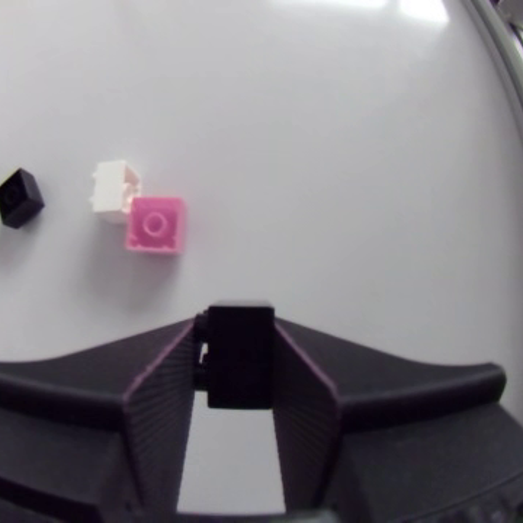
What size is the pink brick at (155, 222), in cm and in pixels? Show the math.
Real size ≈ 3.2 cm
Edge pixels: (154, 251), (157, 198)
Apparent size = √((157 − 154)² + (251 − 198)²) = 53 px
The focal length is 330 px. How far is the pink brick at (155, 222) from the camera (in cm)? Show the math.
Depth = focal length × real size / apparent size = 330 × 3.2 / 53 = 19.9 cm
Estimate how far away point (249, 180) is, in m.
0.21
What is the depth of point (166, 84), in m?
0.23
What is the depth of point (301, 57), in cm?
22.9
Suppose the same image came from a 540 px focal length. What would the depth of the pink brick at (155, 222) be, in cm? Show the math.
Depth = focal length × real size / apparent size = 540 × 3.2 / 53 = 32.6 cm
